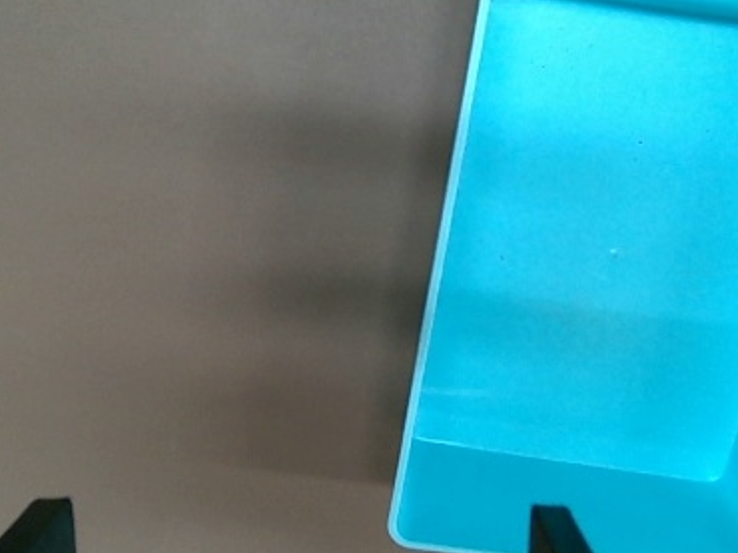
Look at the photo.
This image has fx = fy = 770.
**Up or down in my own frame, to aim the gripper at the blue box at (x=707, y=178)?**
up

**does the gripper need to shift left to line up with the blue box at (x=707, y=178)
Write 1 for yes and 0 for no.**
0

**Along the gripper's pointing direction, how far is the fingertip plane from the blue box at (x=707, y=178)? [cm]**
30.6 cm

